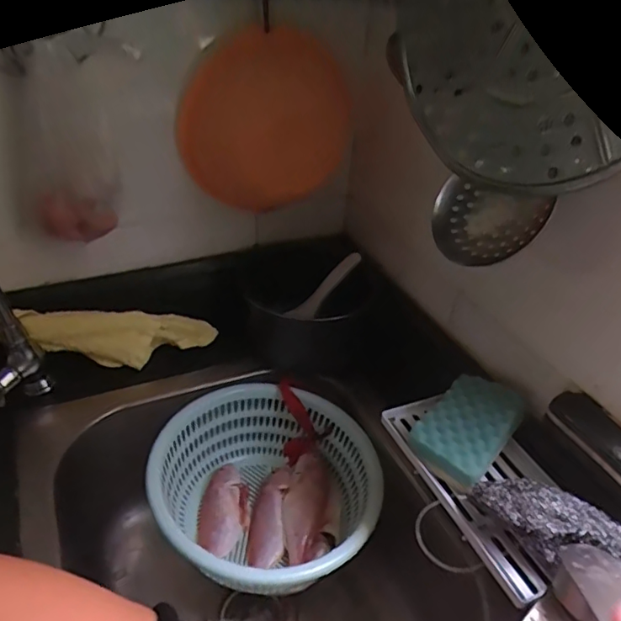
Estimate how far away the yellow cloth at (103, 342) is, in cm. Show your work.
Edges: (24, 329), (218, 333)
True span ≈ 23.6 cm
Apparent span = √((218 − 24)² + (333 − 329)²) = 194 px
Focal length ≈ 530 px
Distance = focal length × true span ÷ apparent span = 530 × 23.6 ÷ 194 = 64.5 cm
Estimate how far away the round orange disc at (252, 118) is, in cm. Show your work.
Edges: (255, 25), (255, 211)
True span ≈ 24.8 cm
Apparent span = 211 − 25 = 186 px
Distance = focal length × true span ÷ apparent span = 530 × 24.8 ÷ 186 = 70.7 cm
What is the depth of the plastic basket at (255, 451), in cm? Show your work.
Edges: (145, 489), (383, 489)
True span ≈ 27.7 cm
Apparent span = 383 − 145 = 238 px
Distance = focal length × true span ÷ apparent span = 530 × 27.7 ÷ 238 = 61.7 cm
